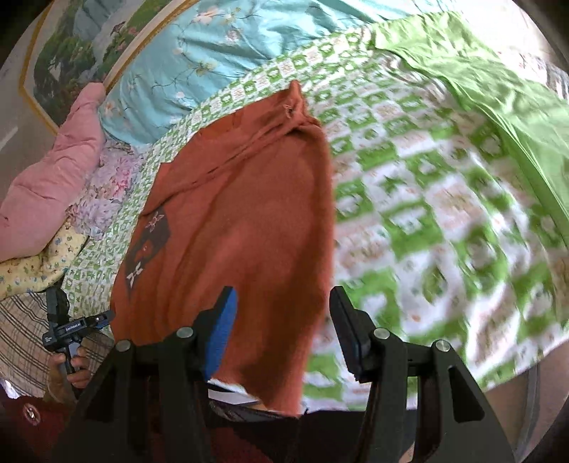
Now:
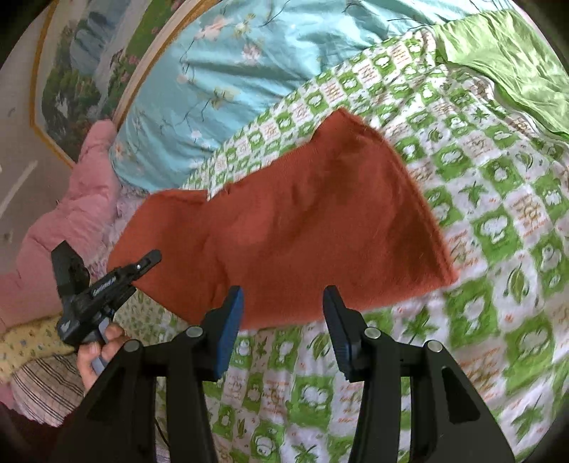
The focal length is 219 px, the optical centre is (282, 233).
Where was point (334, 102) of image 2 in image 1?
[287, 74]
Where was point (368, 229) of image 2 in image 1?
[286, 128]
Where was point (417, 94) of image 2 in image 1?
[341, 67]
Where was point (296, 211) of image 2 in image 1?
[248, 133]
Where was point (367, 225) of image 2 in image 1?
[285, 126]
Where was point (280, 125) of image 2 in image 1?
[246, 89]
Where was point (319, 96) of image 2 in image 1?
[276, 70]
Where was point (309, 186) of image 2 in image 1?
[258, 120]
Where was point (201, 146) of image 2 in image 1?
[182, 105]
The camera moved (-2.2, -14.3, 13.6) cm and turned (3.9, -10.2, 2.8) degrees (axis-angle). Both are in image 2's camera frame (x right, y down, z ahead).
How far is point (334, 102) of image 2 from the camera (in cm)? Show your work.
In image 1: (287, 74)
Lens distortion: too large to triangulate
Estimated depth ≈ 36.4 cm
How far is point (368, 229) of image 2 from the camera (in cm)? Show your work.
In image 1: (286, 128)
Lens distortion: too large to triangulate
Estimated depth ≈ 18.7 cm
